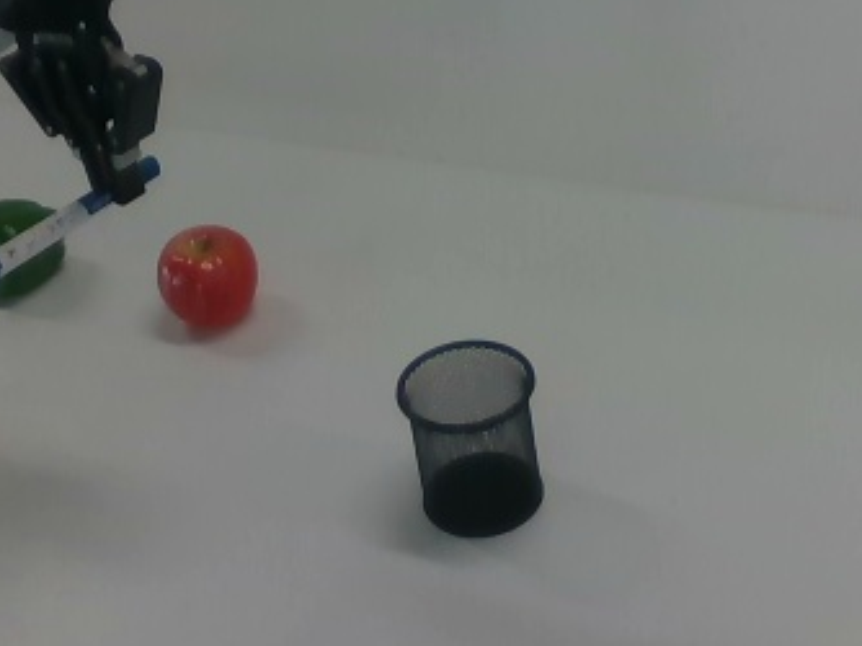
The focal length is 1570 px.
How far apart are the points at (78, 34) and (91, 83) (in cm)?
3.3
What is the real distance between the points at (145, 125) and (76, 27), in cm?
7.5
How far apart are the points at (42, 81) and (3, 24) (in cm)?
5.3
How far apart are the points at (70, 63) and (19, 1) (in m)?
0.050
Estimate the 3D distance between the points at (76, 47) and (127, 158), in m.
0.083
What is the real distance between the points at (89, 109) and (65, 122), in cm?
3.9
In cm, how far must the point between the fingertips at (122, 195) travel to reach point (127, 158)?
3.3
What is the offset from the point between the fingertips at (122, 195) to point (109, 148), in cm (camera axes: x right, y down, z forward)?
0.0, -2.7, -4.1
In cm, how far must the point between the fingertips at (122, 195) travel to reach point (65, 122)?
5.9
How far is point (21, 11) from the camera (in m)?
0.910
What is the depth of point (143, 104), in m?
0.940
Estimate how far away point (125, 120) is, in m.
0.939
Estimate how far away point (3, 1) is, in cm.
91.2
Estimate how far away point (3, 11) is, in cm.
91.6
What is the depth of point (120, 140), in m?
0.953
